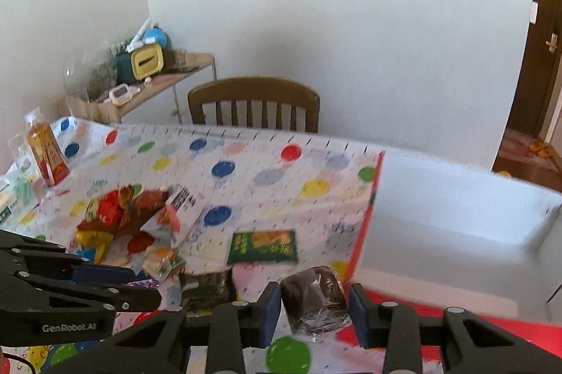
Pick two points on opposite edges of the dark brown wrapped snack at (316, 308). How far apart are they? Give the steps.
Real size ≈ 3.2 cm
Edges: (305, 269), (324, 333)
Apparent size = √((324 − 305)² + (333 − 269)²) = 67 px
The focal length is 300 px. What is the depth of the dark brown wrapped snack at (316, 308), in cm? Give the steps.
Distance = focal length × real size ÷ apparent size = 300 × 3.2 ÷ 67 = 14.3 cm
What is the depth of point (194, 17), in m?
1.026
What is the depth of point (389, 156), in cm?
36.4
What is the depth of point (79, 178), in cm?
51.9
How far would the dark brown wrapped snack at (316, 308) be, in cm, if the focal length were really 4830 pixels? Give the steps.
Distance = focal length × real size ÷ apparent size = 4830 × 3.2 ÷ 67 = 230.7 cm
